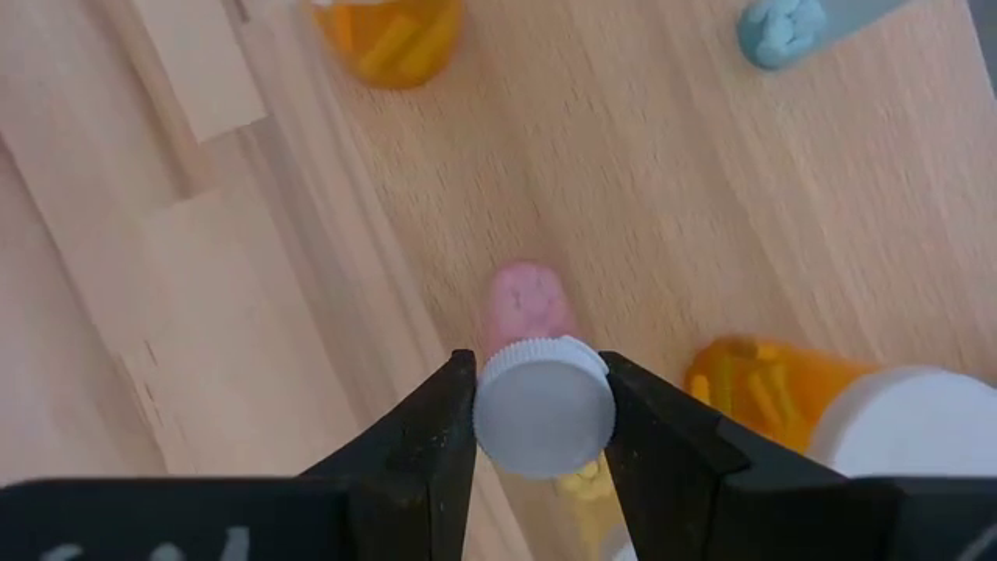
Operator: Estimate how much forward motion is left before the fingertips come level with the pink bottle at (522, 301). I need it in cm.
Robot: 3.8
